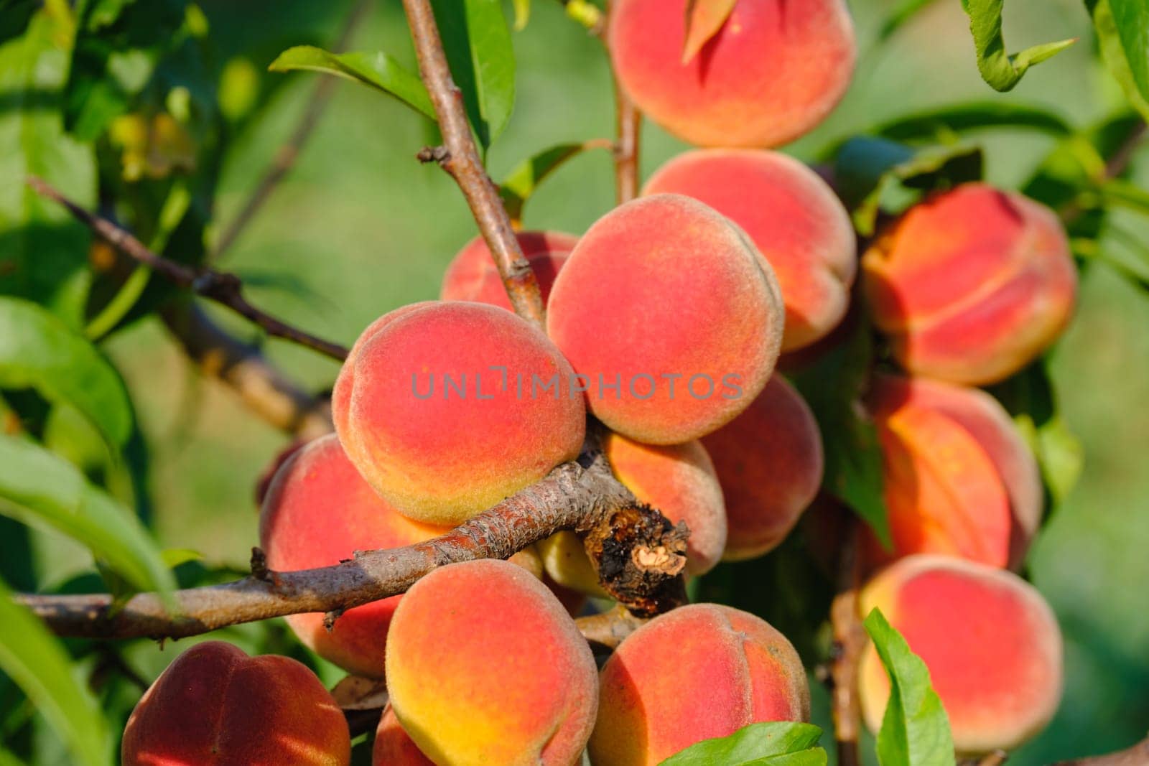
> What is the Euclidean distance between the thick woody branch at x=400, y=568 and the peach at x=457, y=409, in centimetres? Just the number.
4.6
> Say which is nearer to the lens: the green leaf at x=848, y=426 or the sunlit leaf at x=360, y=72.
sunlit leaf
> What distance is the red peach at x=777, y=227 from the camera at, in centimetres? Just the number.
50.7
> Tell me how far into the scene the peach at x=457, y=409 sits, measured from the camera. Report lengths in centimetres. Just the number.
41.0
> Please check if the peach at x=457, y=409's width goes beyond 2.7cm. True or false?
True
